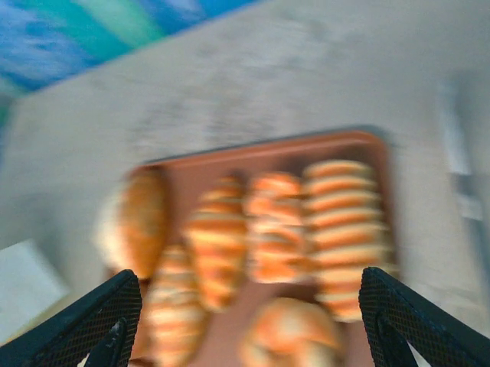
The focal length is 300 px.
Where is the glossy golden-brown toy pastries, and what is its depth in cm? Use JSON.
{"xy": [218, 245], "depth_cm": 31.7}
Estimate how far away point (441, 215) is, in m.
0.268
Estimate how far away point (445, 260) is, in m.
0.258
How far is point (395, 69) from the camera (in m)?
0.327
